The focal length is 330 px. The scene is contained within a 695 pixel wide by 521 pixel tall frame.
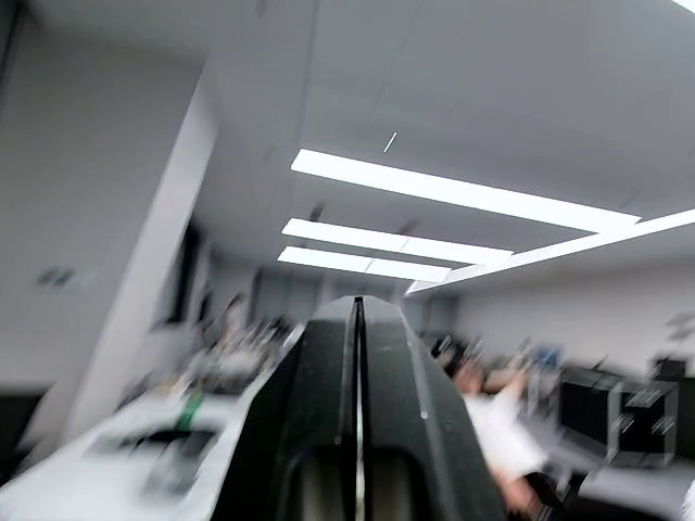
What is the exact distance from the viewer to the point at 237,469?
0.177 feet

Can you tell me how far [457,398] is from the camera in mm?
62

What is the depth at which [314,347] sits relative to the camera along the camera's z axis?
2.70 inches

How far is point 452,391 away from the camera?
0.062 metres
